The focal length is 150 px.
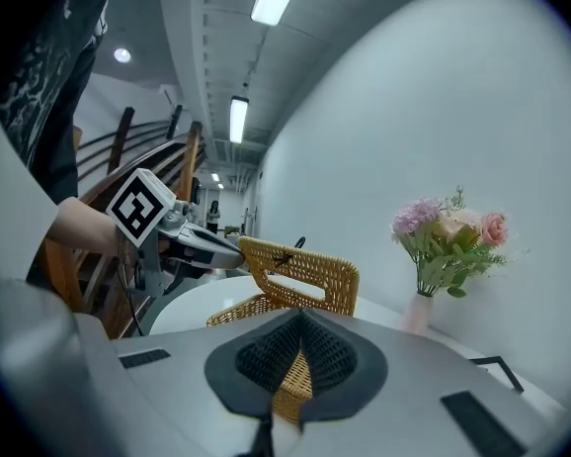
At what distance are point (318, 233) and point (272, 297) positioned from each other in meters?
0.650

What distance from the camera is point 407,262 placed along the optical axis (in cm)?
35.4

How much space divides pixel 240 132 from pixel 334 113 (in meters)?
2.005

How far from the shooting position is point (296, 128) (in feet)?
4.443

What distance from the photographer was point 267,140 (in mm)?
2869

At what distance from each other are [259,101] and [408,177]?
2.427 metres

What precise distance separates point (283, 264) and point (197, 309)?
12.19 inches

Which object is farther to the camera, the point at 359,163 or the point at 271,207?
the point at 271,207

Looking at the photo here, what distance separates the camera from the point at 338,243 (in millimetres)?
675

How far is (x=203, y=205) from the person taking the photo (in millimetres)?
4137

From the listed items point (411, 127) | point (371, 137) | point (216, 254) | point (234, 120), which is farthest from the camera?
point (234, 120)

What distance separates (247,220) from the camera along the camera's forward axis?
3.934m

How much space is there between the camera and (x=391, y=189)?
42.4cm

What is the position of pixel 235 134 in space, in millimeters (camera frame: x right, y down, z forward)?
(-869, -1603, 2294)

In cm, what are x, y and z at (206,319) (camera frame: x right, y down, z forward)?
(-18.8, 20.9, 30.1)

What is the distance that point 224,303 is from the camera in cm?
37.9

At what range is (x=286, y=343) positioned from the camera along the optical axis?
82mm

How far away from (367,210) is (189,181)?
2.633 metres

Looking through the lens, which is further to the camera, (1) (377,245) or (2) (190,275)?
(1) (377,245)

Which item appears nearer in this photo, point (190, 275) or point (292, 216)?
point (190, 275)

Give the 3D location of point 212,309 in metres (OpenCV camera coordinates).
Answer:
(-0.191, 0.205, 0.342)

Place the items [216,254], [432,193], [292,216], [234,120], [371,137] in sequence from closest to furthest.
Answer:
1. [216,254]
2. [432,193]
3. [371,137]
4. [292,216]
5. [234,120]

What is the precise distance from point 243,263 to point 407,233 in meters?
0.290
